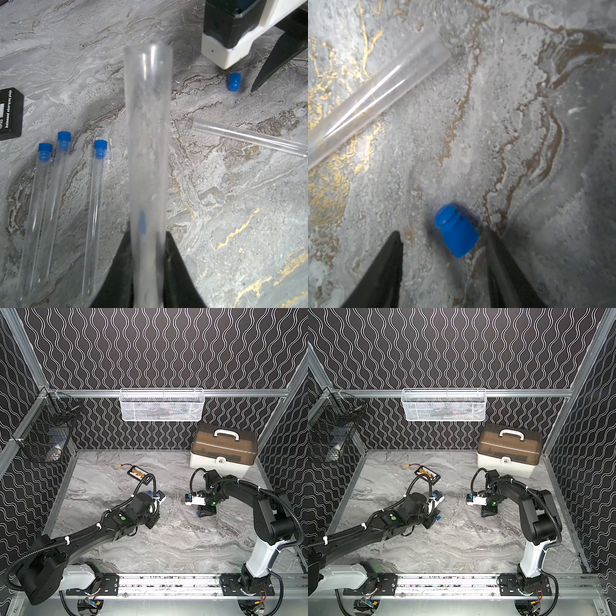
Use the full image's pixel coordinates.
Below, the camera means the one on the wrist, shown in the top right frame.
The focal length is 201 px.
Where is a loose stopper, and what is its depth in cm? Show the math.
Pixel: (457, 231)
Edge pixels: (443, 239), (467, 219)
Size in the image = √((467 - 443)² + (239 - 219)²) = 31 px
Real size ≈ 1.6 cm
Distance from the camera = focal length · real size / size in the image = 201 · 1.6 / 31 = 10.4 cm
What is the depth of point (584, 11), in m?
0.09
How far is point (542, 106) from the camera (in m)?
0.10
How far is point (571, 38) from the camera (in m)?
0.09
